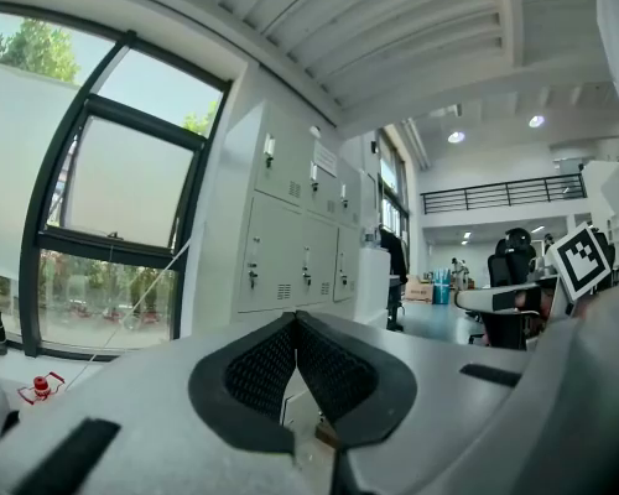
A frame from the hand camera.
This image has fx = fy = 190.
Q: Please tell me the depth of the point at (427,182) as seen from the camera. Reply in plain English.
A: Along the camera's viewing axis, the point at (427,182) is 6.21 m out.
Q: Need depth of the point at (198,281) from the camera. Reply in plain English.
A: Relative to the camera, the point at (198,281) sits at a depth of 0.83 m.
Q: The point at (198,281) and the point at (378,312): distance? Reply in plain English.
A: The point at (378,312) lies at a distance from the point at (198,281) of about 1.29 m.
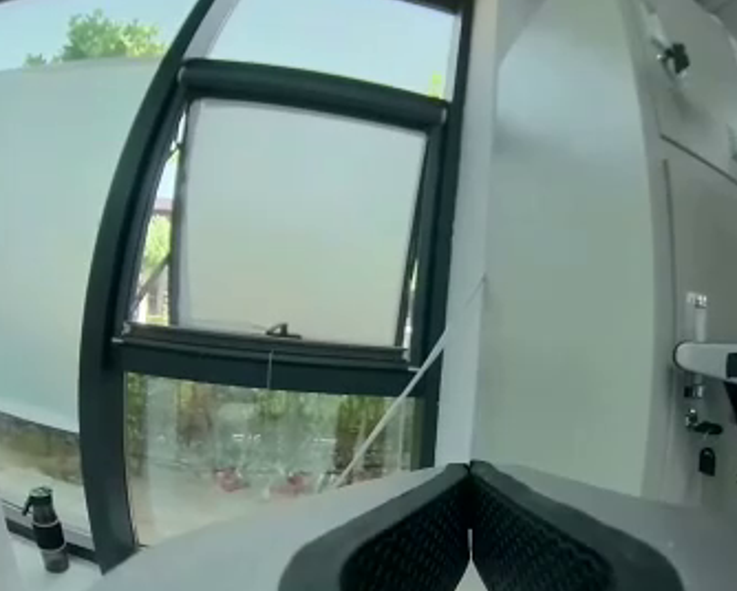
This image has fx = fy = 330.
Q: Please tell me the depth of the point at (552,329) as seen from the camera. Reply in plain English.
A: Along the camera's viewing axis, the point at (552,329) is 0.39 m out.
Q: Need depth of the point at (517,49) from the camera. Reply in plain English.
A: Relative to the camera, the point at (517,49) sits at a depth of 0.60 m.
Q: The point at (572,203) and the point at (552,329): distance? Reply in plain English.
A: The point at (552,329) lies at a distance from the point at (572,203) of about 0.17 m.
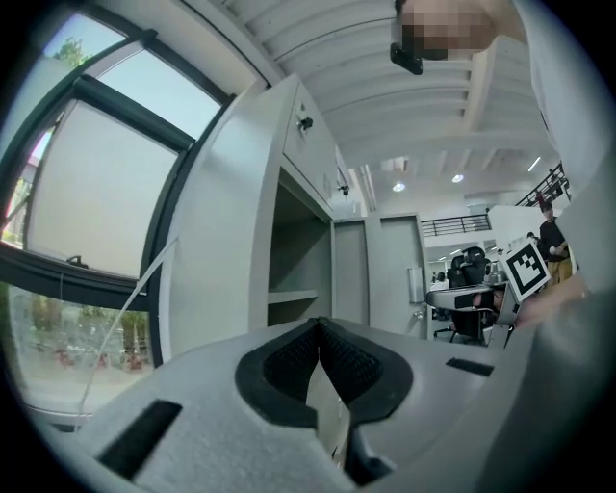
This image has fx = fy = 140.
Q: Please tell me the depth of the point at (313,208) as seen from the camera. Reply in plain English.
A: Along the camera's viewing axis, the point at (313,208) is 0.36 m out.
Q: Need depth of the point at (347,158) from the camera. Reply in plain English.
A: Relative to the camera, the point at (347,158) sits at a depth of 1.62 m.
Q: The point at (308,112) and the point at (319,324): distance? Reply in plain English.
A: The point at (319,324) lies at a distance from the point at (308,112) of about 0.55 m.
